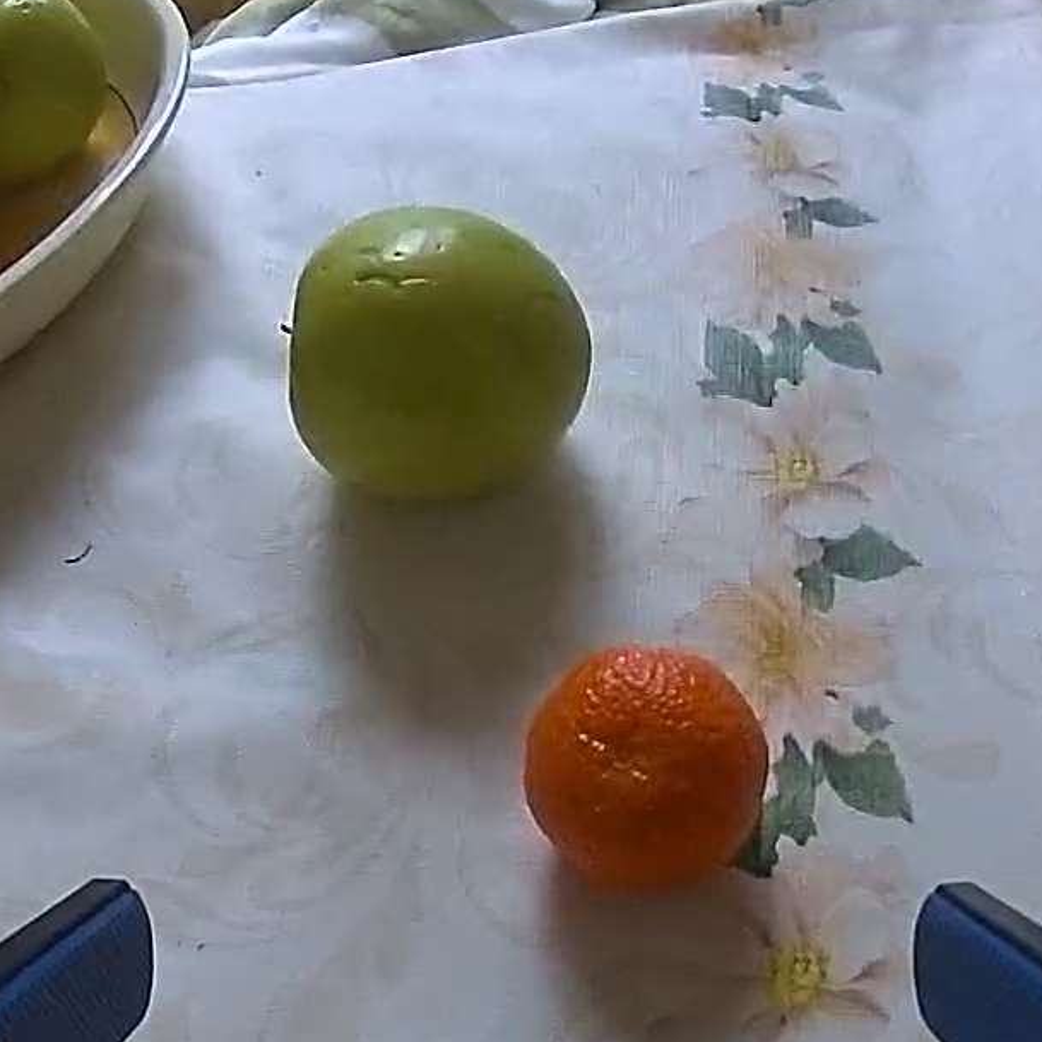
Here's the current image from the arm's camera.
Prompt: Is the small tangerine at 644,765's pixel column index in the image higher than the green apple's?
(A) no
(B) yes
Response: (B) yes

Prompt: Which way would you flick the small tangerine at 644,765, right or left from the camera's view, to shrink its gap to the green apple?
(A) right
(B) left
Response: (B) left

Prompt: In pixel coordinates with the origin at the top-left and y increasing downward, which has the smaller y value: the green apple or the small tangerine at 644,765?
(A) the green apple
(B) the small tangerine
Response: (A) the green apple

Prompt: To tow the bowl at 165,89 toward the nearer side edge of the picture, do you pull it left?
(A) yes
(B) no
Response: (A) yes

Prompt: If fog creeps into the image from the bottom edge, which of the green apple or the small tangerine at 644,765 is swallowed first?
(A) the green apple
(B) the small tangerine
Response: (B) the small tangerine

